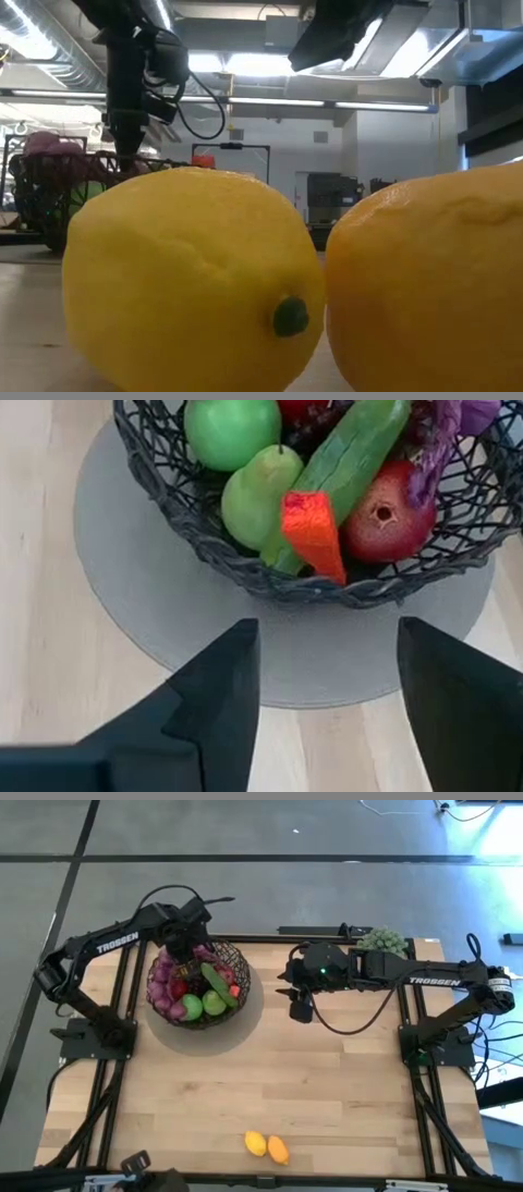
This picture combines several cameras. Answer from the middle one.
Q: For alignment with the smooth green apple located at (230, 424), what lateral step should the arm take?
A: Estimate: 4.8 centimetres left.
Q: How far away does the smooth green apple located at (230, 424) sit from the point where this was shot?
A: Depth: 36.2 centimetres.
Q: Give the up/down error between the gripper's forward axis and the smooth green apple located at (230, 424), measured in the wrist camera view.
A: Estimate: 2.8 centimetres up.
